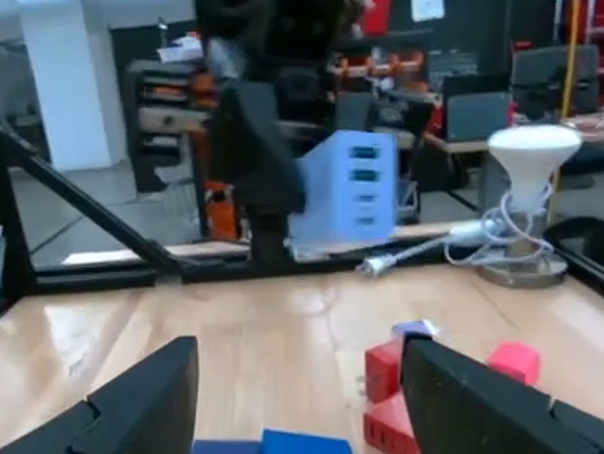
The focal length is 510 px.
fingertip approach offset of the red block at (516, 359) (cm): 25.2
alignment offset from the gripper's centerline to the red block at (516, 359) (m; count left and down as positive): -0.198, 0.149
